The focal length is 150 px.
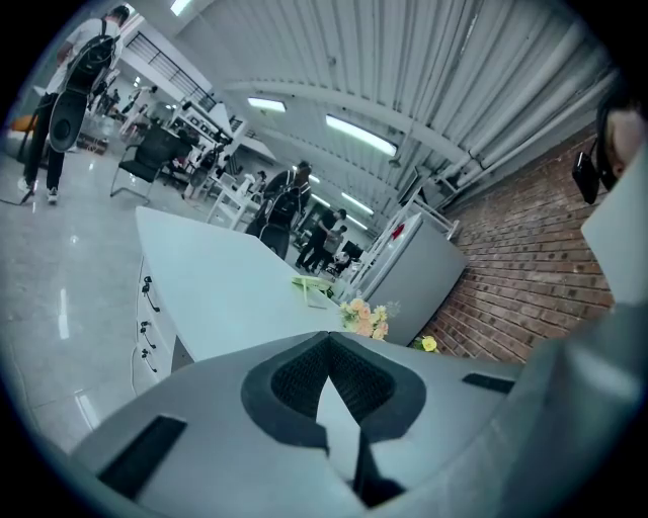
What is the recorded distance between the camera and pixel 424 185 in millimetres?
2014

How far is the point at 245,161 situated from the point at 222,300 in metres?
5.827

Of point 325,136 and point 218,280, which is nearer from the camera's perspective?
point 218,280

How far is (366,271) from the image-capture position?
5.084 ft

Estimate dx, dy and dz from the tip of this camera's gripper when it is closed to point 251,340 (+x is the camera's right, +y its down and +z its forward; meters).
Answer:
(-0.145, 0.100, 0.136)

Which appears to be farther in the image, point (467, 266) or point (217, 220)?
point (217, 220)

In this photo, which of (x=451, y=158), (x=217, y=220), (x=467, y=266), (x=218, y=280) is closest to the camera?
(x=218, y=280)

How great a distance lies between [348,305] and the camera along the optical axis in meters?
0.526

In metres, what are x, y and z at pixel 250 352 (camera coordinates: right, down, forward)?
(-0.041, 0.052, 0.071)

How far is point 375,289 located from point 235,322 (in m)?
0.965

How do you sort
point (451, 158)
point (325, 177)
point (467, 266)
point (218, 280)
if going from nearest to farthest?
1. point (218, 280)
2. point (467, 266)
3. point (451, 158)
4. point (325, 177)

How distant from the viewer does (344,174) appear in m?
3.975

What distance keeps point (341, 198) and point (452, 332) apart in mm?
4216

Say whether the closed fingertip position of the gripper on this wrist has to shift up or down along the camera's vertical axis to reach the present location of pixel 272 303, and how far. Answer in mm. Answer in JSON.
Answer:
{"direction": "down", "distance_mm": 72}

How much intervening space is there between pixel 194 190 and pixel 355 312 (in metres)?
4.037

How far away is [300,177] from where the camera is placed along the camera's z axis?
1.321 m

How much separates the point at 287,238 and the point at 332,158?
330.0cm

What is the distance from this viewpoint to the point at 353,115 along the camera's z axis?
6.387ft

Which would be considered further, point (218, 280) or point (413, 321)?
point (413, 321)

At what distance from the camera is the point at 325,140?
3.085m

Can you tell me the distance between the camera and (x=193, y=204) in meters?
2.561

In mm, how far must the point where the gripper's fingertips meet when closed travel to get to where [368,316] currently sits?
425

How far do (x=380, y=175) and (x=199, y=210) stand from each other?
4032 millimetres

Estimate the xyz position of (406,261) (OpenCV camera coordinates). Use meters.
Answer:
(0.571, 0.029, 1.019)

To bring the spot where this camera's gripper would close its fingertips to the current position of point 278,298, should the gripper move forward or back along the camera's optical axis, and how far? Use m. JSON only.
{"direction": "forward", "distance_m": 0.328}

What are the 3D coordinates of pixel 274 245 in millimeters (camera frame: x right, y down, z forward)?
(-474, -112, 1372)

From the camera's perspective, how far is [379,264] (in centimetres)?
119.7
